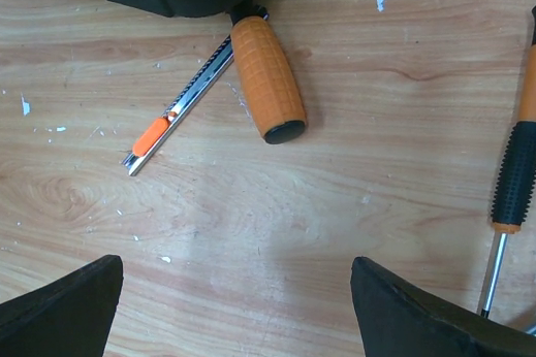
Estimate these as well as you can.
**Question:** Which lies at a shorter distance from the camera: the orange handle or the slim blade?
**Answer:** The orange handle

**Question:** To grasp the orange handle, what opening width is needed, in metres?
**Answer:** 0.026 metres

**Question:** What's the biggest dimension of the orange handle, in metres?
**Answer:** 0.066 metres

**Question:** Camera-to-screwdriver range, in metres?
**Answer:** 0.162 metres

